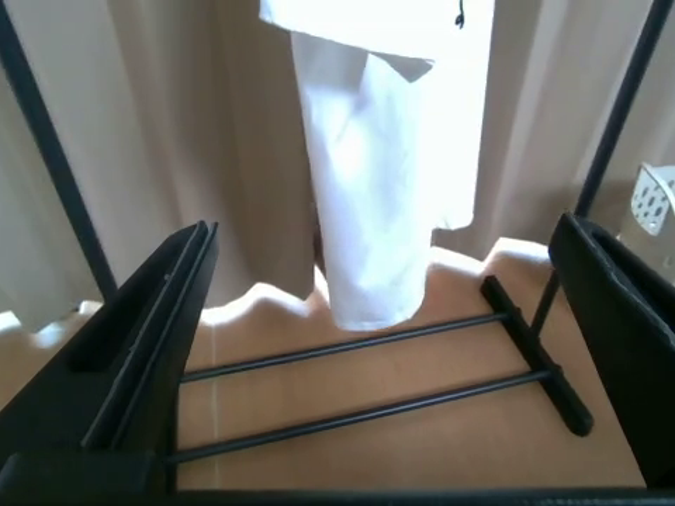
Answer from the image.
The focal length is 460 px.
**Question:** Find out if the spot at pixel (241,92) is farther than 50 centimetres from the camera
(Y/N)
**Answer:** Y

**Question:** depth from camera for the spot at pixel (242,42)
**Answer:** 74.6 centimetres

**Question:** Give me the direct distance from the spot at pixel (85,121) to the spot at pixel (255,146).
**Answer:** 28.4 centimetres

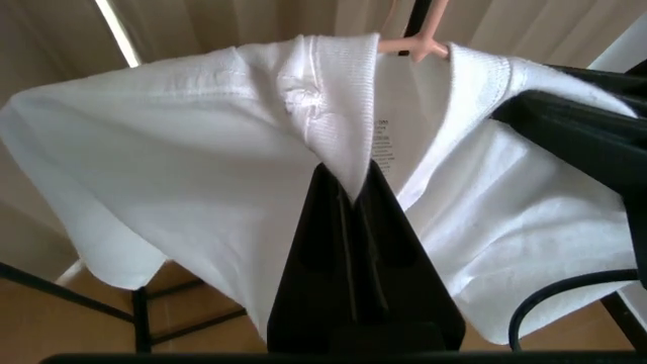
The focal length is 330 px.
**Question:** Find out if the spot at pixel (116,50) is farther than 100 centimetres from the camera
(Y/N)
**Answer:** N

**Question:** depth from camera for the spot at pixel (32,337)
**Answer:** 119.3 centimetres

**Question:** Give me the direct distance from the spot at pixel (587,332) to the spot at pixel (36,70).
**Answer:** 194.1 centimetres

